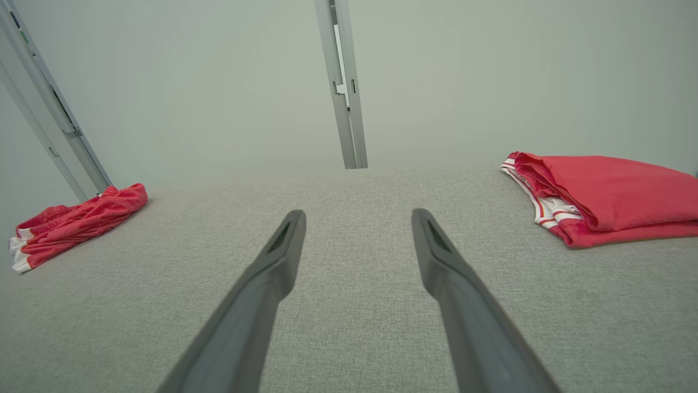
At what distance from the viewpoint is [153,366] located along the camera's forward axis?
0.735ft

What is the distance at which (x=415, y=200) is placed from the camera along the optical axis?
1.216 ft

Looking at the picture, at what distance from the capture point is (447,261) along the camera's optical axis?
0.267 feet

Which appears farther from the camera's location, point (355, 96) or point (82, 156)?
point (82, 156)

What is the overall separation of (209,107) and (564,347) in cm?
98.0

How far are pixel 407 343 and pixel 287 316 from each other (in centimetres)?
10.7

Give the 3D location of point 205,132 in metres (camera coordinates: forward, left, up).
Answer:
(0.899, 0.481, 0.211)

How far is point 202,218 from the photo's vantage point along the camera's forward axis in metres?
0.421

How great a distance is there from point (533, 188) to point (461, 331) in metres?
0.340

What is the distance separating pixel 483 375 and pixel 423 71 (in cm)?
74.3

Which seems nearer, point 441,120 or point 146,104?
point 441,120

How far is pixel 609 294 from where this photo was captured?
8.32 inches

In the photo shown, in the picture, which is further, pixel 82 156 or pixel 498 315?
pixel 82 156

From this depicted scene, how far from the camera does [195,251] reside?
345mm

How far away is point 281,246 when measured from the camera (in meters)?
0.087

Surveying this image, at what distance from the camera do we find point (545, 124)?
696 millimetres

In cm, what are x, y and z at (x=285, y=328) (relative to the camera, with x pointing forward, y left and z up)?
(23.3, 5.5, -11.6)
